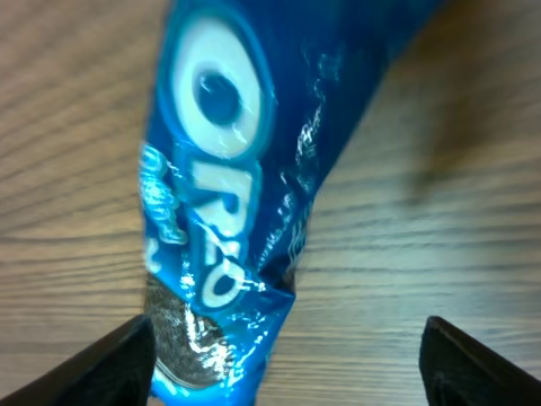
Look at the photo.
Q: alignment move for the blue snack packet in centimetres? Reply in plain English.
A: Adjust 0.3 cm left and 6.5 cm up.
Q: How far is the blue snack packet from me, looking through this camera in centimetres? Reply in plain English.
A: Approximately 8.0 cm.
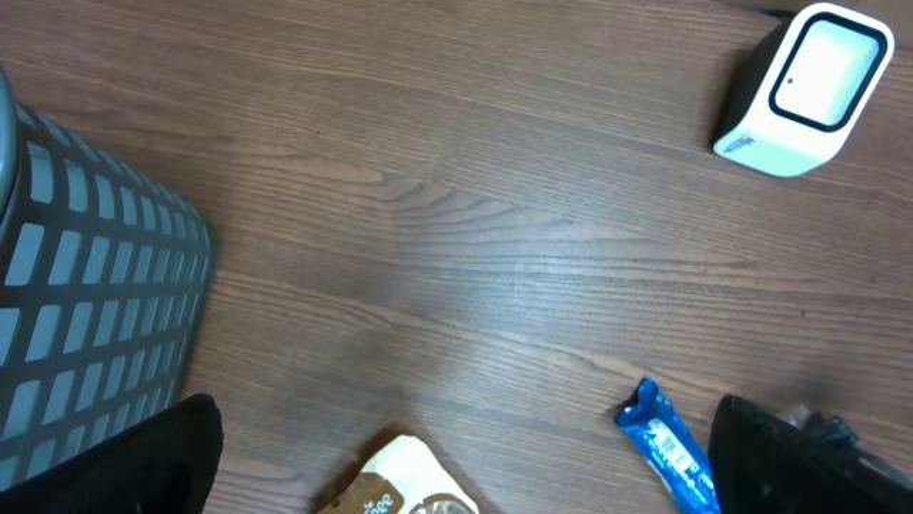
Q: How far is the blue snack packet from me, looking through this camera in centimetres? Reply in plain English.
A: Approximately 42.4 cm.
